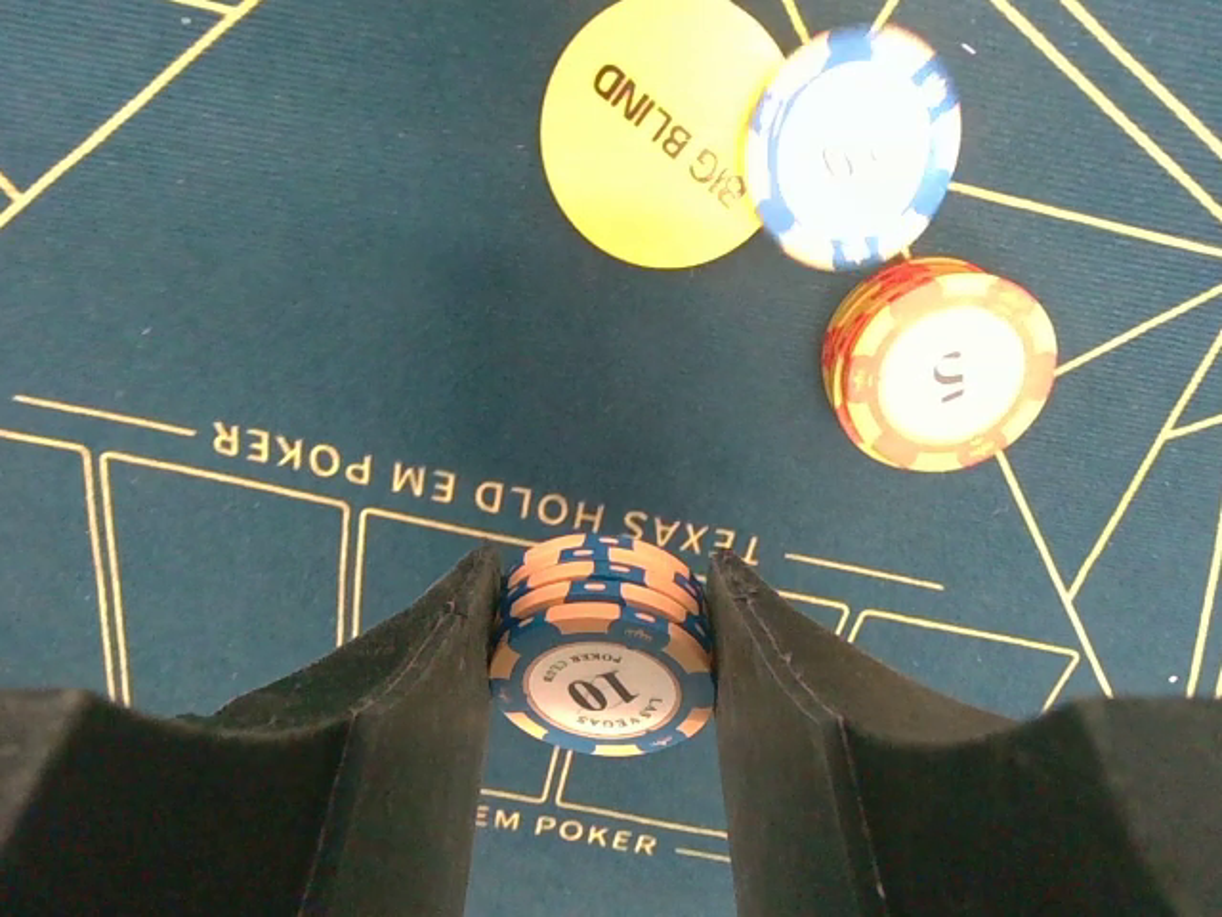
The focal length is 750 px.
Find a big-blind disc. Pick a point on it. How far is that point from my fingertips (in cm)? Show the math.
Where the fingertips would meet: at (604, 565), depth ≈ 14.9 cm
Big-blind disc: at (652, 132), depth ≈ 13.8 cm
Ahead = object depth − fingertip depth = 13.8 − 14.9 = -1.1 cm
Right of the fingertips ≈ 0.9 cm
Down from the fingertips ≈ -8.2 cm
Total distance = √(ahead² + right² + down²) = √((-1.1)² + 0.9² + (-8.2)²) = 8.3 cm
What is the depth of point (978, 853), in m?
0.047
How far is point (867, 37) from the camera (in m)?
0.124
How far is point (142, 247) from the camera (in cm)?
15.4
